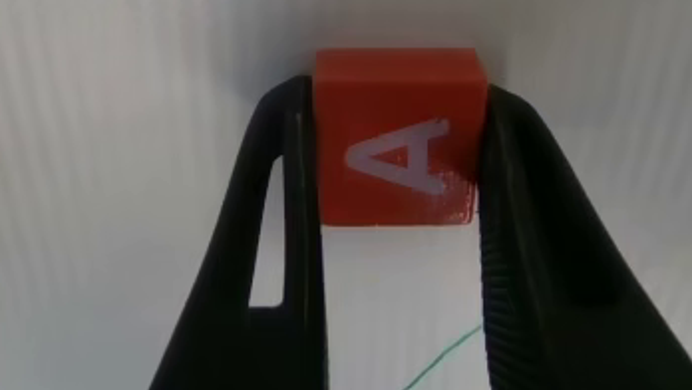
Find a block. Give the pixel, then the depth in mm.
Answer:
(396,146), 109 mm

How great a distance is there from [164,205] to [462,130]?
6.5cm

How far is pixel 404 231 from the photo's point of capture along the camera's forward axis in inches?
5.46

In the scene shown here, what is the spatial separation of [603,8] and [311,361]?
8.0 centimetres

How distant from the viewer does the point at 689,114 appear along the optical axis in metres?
0.12

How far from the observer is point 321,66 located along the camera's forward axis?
0.353ft

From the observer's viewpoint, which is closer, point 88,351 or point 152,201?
point 152,201

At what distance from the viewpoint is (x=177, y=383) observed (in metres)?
0.07

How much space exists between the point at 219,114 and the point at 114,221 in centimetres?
3.5

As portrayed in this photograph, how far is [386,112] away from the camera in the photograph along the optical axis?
0.347 ft

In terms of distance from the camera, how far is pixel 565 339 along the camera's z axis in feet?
0.25

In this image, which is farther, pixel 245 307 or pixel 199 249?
pixel 199 249

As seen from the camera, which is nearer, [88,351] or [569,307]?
[569,307]

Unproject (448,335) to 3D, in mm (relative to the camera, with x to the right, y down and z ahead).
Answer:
(24, 33, 156)

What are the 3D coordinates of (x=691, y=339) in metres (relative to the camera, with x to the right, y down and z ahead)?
(0.082, 0.034, 0.158)

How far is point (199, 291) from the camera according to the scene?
8.4cm

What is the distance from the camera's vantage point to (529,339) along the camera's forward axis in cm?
8.1

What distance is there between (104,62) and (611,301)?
93 mm
